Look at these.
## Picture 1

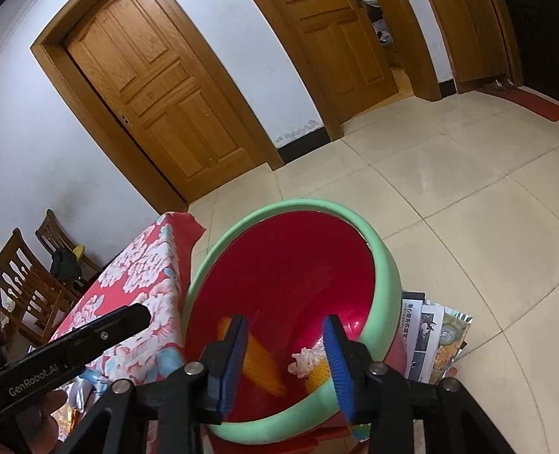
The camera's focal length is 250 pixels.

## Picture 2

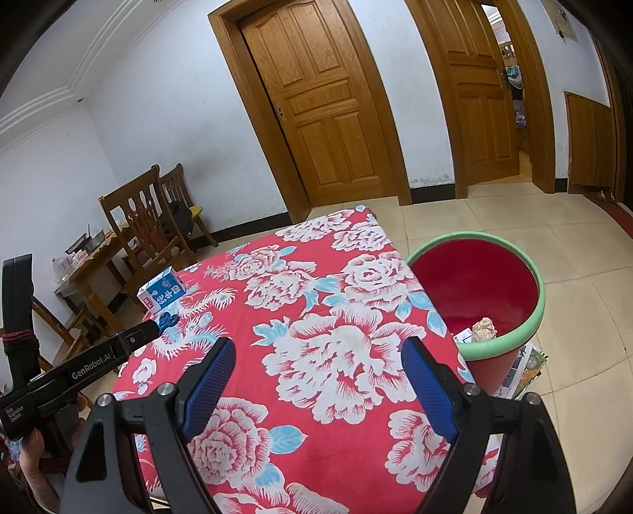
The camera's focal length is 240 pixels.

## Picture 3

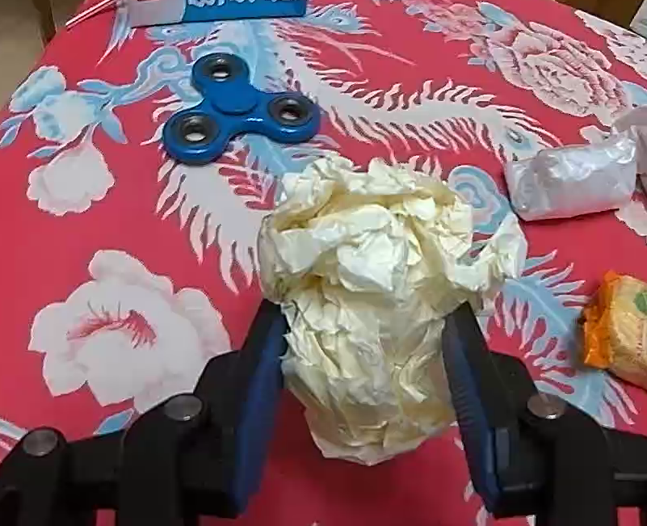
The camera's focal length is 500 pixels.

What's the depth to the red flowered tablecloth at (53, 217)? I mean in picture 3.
18.1 cm
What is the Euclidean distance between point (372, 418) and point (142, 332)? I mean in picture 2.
21.1 cm
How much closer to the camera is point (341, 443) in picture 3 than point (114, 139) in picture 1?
134.0 cm
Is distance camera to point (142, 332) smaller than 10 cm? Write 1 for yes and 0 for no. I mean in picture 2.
0
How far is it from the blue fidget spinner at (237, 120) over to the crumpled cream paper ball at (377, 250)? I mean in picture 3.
13.2 cm
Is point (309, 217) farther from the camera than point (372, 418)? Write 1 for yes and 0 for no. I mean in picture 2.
1
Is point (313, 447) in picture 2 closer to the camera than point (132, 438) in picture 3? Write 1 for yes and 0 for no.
0
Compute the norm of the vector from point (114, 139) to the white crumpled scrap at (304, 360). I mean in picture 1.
185.7 cm
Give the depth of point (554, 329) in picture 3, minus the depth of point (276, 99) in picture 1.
-123.5 cm
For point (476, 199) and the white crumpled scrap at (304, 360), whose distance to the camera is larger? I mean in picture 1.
point (476, 199)
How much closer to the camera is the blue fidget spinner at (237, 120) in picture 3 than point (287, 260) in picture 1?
11.9 cm
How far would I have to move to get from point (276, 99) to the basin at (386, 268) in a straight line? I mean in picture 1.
151.1 cm
